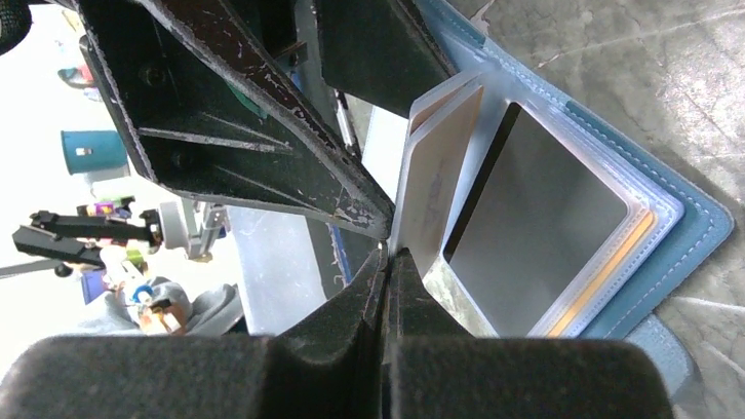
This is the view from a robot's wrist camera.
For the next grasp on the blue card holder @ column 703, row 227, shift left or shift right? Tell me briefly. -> Confirmed: right.
